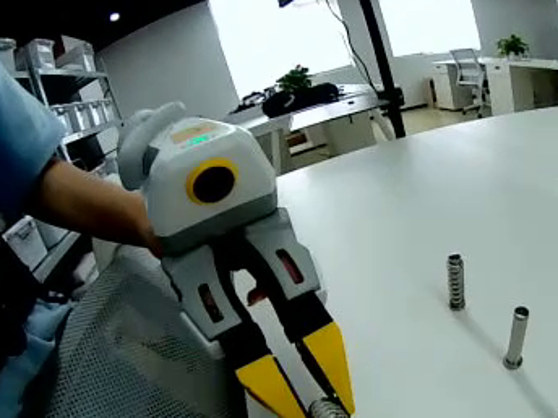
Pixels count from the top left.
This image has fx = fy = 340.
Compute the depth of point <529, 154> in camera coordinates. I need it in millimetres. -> 556 mm.
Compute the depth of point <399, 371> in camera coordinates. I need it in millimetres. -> 244 mm.
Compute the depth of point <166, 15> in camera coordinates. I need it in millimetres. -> 3982 mm.
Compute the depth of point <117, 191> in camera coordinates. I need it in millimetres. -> 272 mm.
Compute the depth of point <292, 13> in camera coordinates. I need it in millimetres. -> 4032 mm.
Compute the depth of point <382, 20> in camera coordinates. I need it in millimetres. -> 4138 mm.
